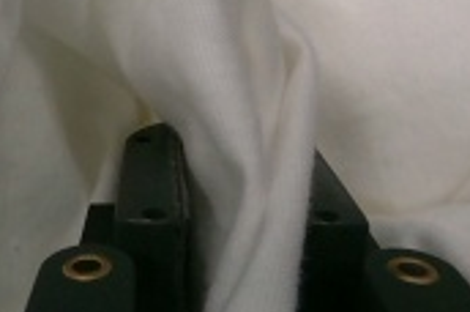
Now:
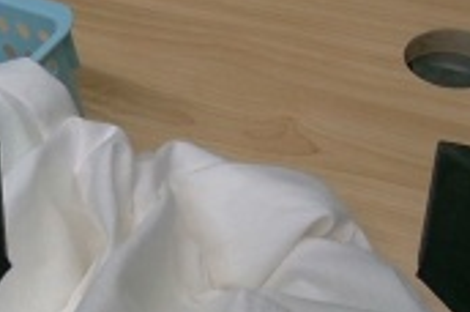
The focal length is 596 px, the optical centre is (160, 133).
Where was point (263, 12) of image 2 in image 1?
out of view
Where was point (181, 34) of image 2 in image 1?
out of view
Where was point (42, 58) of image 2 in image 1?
out of view
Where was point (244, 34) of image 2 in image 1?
out of view
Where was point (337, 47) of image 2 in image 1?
out of view
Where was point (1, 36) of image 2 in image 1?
out of view
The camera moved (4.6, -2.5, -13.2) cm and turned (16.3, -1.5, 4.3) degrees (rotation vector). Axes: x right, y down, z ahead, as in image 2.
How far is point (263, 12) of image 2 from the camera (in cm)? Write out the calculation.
In image 1: out of view, so can't triangulate
Depth by eye ≈ 37.8 cm
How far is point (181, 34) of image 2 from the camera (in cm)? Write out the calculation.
In image 1: out of view, so can't triangulate
Depth by eye ≈ 37.7 cm
